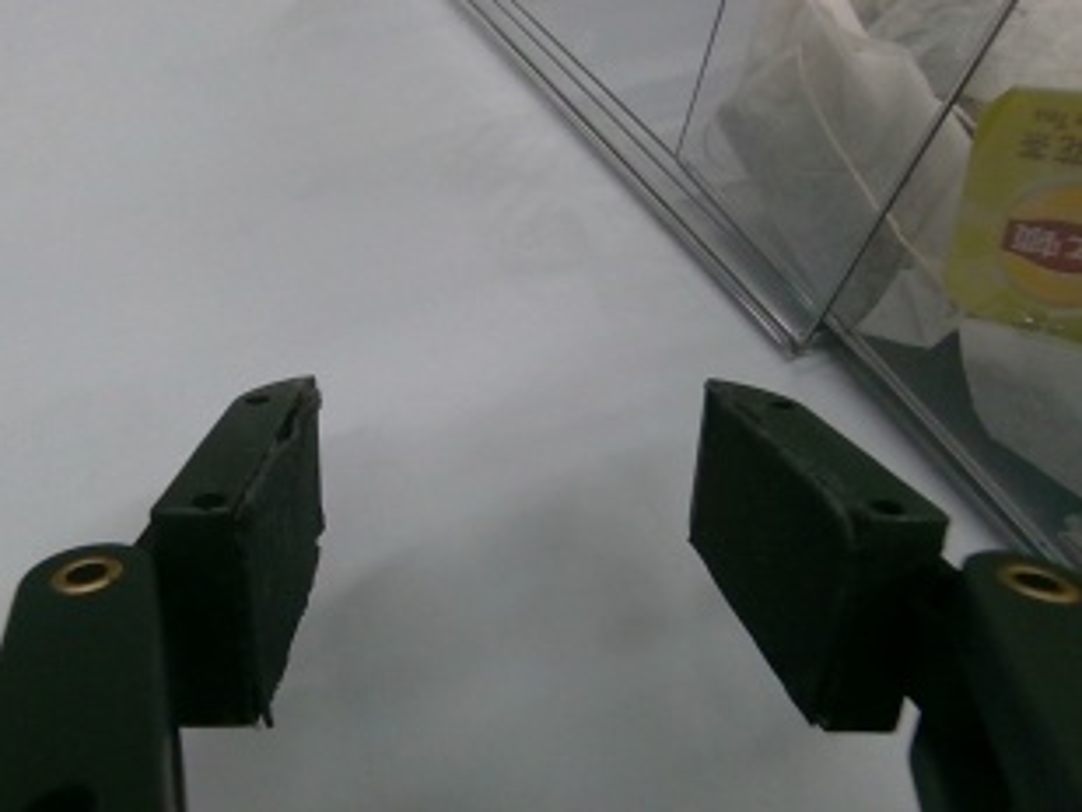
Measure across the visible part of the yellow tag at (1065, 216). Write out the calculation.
Physical span ≈ 3.1 cm
Endpoints: (1058, 333), (1074, 92)
Span in the image = √((1074 - 1058)² + (333 - 92)²) = 242 px
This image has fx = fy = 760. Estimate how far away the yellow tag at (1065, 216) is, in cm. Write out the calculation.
Depth = focal length · physical span / span in the image = 760 · 3.1 / 242 = 9.7 cm
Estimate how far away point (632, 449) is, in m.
0.13
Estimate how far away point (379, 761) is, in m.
0.10
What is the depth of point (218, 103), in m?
0.19
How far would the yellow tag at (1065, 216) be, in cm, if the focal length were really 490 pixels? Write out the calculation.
Depth = focal length · physical span / span in the image = 490 · 3.1 / 242 = 6.3 cm
